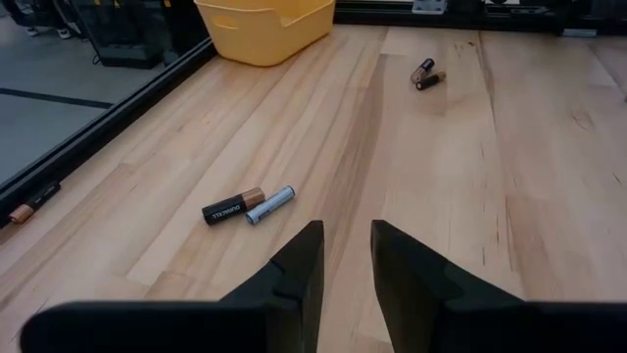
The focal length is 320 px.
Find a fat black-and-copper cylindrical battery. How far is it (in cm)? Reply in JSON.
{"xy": [236, 205], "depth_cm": 24.7}
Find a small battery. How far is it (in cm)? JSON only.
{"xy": [256, 215], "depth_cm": 24.2}
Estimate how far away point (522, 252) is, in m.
0.214
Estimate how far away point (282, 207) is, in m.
0.255
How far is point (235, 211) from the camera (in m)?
0.248
